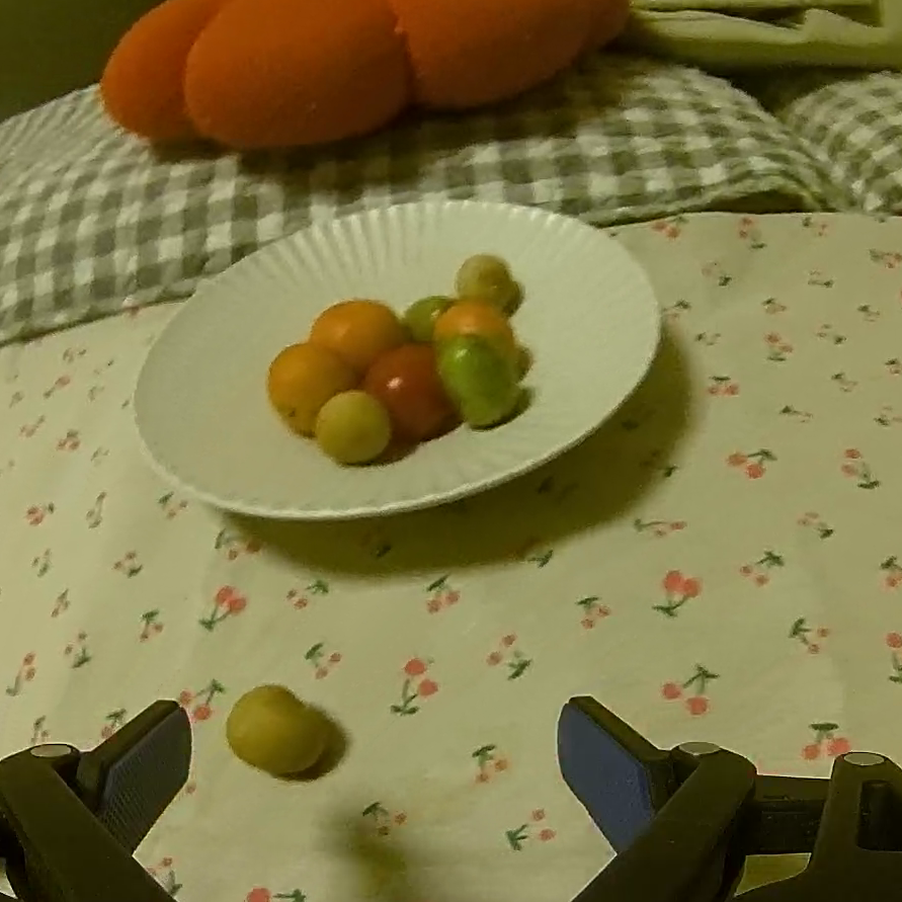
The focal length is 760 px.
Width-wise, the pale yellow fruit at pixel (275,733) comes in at 2.9 cm.
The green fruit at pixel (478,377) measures 2.5 cm across.
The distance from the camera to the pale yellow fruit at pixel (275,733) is 20.5 cm.
